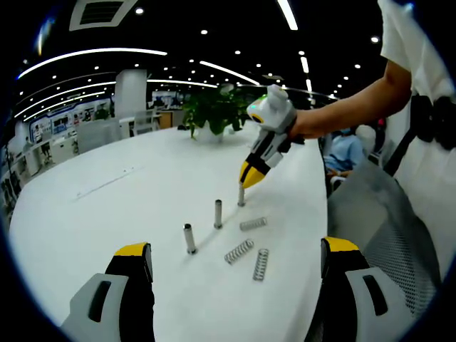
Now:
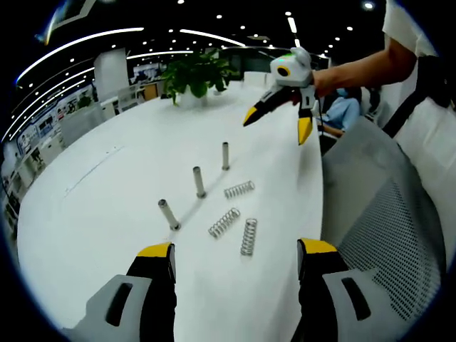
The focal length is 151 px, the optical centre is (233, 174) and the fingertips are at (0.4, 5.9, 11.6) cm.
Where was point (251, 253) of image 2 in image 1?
[263, 279]
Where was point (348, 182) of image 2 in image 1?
[352, 219]
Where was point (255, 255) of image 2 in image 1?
[266, 281]
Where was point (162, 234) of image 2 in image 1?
[178, 256]
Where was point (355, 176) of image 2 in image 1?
[358, 213]
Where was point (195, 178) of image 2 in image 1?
[216, 210]
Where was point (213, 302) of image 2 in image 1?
[225, 320]
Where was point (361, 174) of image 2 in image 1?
[363, 210]
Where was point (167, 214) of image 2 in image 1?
[189, 238]
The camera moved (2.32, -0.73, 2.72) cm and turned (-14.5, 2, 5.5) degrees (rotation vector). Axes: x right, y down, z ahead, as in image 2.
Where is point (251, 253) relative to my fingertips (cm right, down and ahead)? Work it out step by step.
In image 1: (263, 279)
Lens distortion: too large to triangulate
Depth by eye ≈ 17.7 cm
Right of the camera ≈ 2.4 cm
Down from the camera ≈ 10.4 cm
Offset = (right, down, depth) − fingertips = (2.4, 10.4, 17.7) − (0.4, 5.9, 11.6) = (2.0, 4.5, 6.1) cm
Between the fingers? no
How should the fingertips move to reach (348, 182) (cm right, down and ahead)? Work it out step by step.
In image 1: (352, 219)
Lens distortion: too large to triangulate
Depth by eye ≈ 23.9 cm
Right of the camera ≈ 22.9 cm
Down from the camera ≈ 1.6 cm
Offset = (right, down, depth) − fingertips = (22.9, 1.6, 23.9) − (0.4, 5.9, 11.6) = (22.5, -4.3, 12.3) cm
Between the fingers? no
